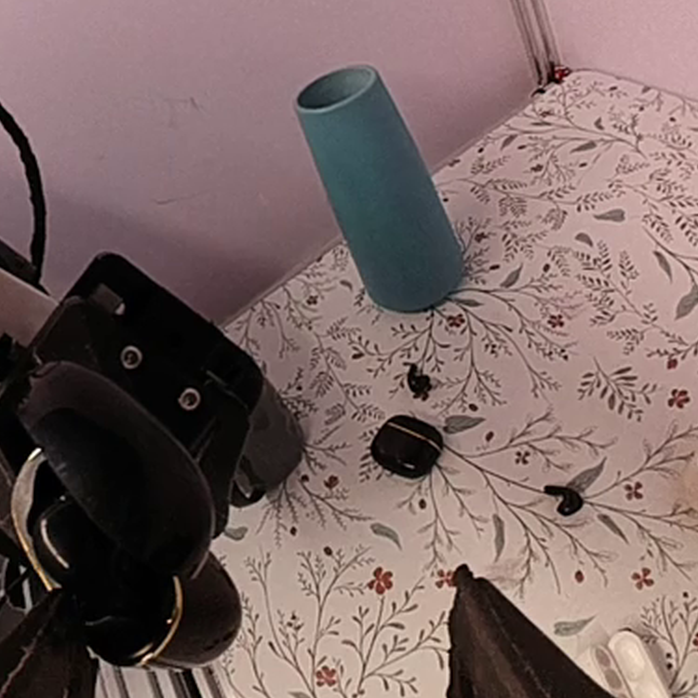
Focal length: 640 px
If the robot grabbed the teal vase when it meant to grab the tiny black earbud at x=568, y=499, did it err to the left or right?
left

Poking the teal vase so it drifts away from the tiny black earbud at x=568, y=499: left or right side, as the camera sees it?
right

